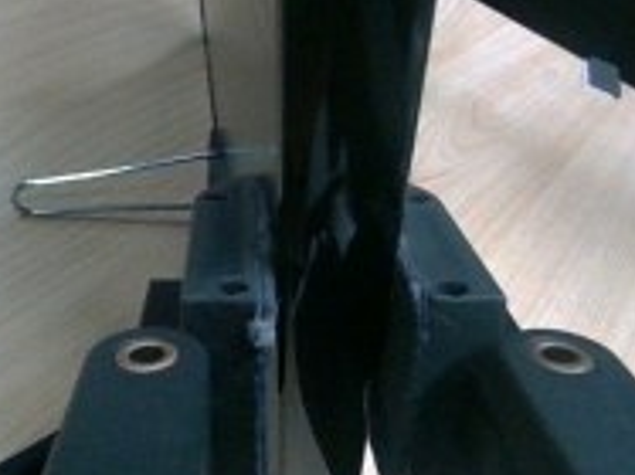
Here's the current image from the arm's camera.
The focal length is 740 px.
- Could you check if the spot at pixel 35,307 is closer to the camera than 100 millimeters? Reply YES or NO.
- NO
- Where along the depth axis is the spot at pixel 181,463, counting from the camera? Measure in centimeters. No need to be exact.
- The spot at pixel 181,463 sits about 6 centimeters away.
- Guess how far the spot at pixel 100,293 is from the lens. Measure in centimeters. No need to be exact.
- Roughly 23 centimeters.
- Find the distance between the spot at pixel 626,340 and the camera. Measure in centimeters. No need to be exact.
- It's roughly 31 centimeters from the lens.
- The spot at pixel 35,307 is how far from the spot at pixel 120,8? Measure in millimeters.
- The distance is about 201 millimeters.
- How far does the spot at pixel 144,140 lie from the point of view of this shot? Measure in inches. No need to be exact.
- Around 12 inches.
